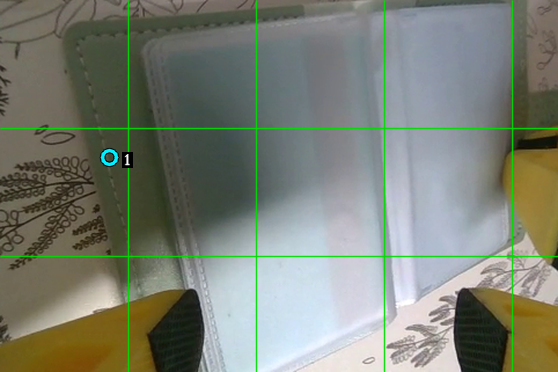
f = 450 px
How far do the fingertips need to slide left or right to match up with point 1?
5.0 centimetres to the left
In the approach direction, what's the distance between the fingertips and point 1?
2.1 centimetres
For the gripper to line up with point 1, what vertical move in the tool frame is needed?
2.5 centimetres up
